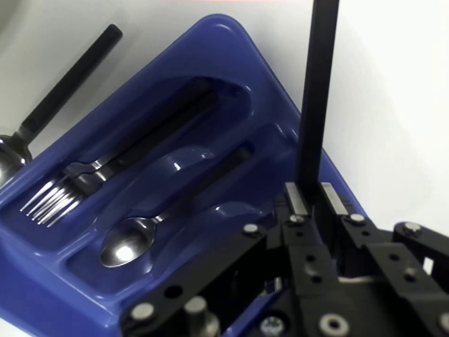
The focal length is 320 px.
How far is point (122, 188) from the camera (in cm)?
28.9
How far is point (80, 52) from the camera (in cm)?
24.6
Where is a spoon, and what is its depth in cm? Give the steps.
Pixel: (133, 240)
Edge pixels: (101, 260), (251, 150)
Size in the image = sqrt((251 - 101)**2 + (260 - 150)**2) = 186 px
Physical size ~ 17.8 cm
Distance from the camera = focal length * physical size / size in the image = 320 * 17.8 / 186 = 30.6 cm
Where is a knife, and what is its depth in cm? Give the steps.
Pixel: (318, 94)
Edge pixels: (302, 99), (327, 102)
Size in the image = sqrt((327 - 302)**2 + (102 - 99)**2) = 25 px
Physical size ~ 1.2 cm
Distance from the camera = focal length * physical size / size in the image = 320 * 1.2 / 25 = 15.4 cm
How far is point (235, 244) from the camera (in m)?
0.113
